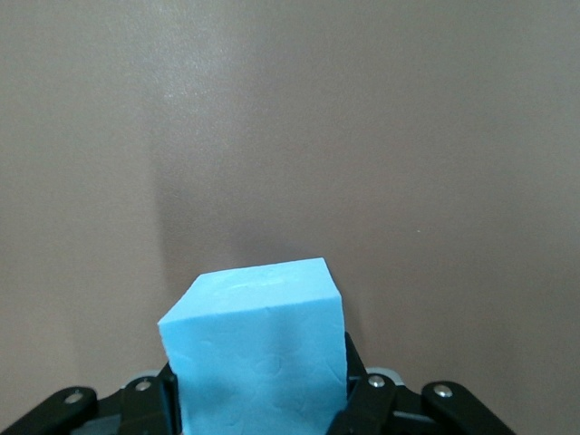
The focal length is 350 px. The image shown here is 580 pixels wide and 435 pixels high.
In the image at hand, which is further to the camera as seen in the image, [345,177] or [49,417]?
[345,177]

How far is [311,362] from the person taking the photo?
0.370ft

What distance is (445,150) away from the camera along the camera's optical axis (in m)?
0.17

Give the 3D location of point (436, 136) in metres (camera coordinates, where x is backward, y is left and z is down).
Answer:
(-0.168, -0.070, -0.040)

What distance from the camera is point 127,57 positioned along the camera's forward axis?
161 mm

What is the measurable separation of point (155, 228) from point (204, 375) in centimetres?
8.2

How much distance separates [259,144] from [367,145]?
0.169 feet

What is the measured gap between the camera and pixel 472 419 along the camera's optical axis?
9.2 centimetres

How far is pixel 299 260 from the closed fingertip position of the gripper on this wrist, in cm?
4.3

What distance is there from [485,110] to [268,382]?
15.6cm

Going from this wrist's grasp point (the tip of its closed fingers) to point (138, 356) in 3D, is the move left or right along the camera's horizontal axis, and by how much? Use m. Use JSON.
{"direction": "left", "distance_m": 0.067}

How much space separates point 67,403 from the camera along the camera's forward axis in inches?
3.97

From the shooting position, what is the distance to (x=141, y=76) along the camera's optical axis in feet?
0.53

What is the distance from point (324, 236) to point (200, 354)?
0.274 feet

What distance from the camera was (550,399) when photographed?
186 mm

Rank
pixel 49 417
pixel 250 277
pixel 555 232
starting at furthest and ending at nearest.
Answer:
1. pixel 555 232
2. pixel 250 277
3. pixel 49 417

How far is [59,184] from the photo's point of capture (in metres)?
0.17

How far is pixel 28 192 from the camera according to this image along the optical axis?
167 mm

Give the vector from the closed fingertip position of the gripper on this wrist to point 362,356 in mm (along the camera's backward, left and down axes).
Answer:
(-16, -47, 11)

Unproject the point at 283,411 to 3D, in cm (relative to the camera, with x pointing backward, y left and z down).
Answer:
(-11.5, 0.3, 6.4)

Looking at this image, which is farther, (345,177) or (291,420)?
(345,177)

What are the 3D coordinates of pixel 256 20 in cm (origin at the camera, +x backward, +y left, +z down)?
(-16.0, 1.7, -9.1)

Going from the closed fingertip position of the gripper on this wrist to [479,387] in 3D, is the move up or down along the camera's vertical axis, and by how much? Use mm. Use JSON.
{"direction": "down", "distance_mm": 30}

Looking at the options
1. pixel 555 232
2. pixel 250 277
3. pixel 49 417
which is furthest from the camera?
pixel 555 232

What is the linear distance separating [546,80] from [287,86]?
12.4 cm

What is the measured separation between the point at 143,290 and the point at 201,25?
0.13 m

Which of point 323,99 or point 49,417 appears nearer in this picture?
point 49,417
